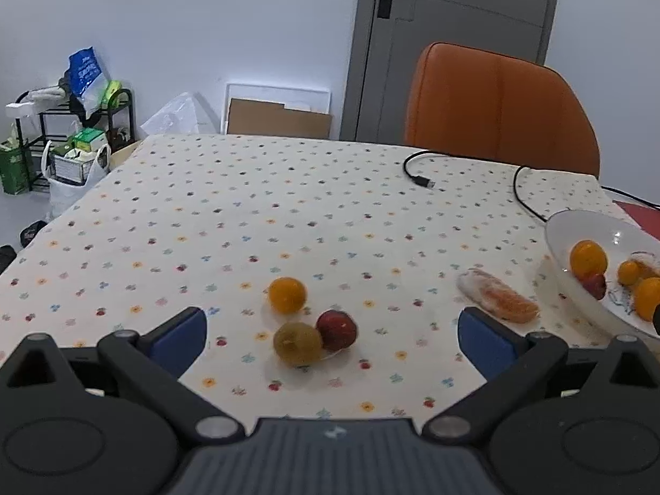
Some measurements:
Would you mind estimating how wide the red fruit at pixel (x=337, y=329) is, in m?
That'd be about 0.022 metres.
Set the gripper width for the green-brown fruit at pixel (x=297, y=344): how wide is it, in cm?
Somewhere near 2.8 centimetres.
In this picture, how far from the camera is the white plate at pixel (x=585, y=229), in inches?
Depth: 14.3 inches.
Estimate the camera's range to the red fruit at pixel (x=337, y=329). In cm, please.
It's about 22.9 centimetres away.
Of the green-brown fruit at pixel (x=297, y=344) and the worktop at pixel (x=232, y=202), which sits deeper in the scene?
The worktop.
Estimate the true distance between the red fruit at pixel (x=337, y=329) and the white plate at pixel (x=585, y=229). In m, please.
~0.299 metres
